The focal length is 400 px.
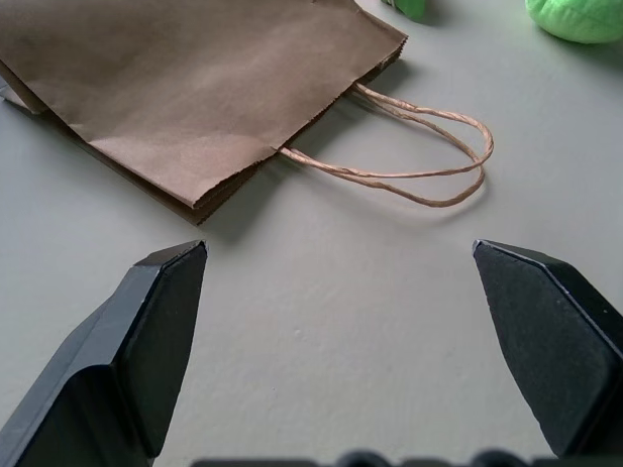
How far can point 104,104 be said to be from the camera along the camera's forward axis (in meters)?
0.19

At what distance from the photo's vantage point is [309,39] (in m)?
0.24

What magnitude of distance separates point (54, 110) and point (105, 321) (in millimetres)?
159

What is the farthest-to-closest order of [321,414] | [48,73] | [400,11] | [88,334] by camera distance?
1. [400,11]
2. [48,73]
3. [321,414]
4. [88,334]

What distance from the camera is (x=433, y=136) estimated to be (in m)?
0.22

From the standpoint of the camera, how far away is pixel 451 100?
0.765ft

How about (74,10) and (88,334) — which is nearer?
(88,334)

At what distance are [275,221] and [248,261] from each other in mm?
23

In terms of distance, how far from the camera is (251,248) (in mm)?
167

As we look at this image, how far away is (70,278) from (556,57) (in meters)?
0.33

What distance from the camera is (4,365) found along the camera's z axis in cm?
12.8

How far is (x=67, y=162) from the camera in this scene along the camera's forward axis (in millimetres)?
176

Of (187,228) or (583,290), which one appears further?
(187,228)

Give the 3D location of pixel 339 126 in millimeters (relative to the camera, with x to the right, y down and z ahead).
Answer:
(15, -58, 214)

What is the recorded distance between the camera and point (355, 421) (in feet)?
0.45

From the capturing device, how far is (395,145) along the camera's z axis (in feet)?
0.69

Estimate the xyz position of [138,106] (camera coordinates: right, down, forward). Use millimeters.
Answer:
(-83, -62, 191)

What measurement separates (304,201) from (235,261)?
4.4cm

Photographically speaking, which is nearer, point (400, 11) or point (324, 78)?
point (324, 78)

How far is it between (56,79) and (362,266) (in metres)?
0.17

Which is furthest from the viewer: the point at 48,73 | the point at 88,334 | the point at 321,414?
the point at 48,73

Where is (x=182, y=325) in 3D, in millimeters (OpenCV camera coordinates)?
(-27, 19, 82)

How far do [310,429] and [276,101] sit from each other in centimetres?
15.7
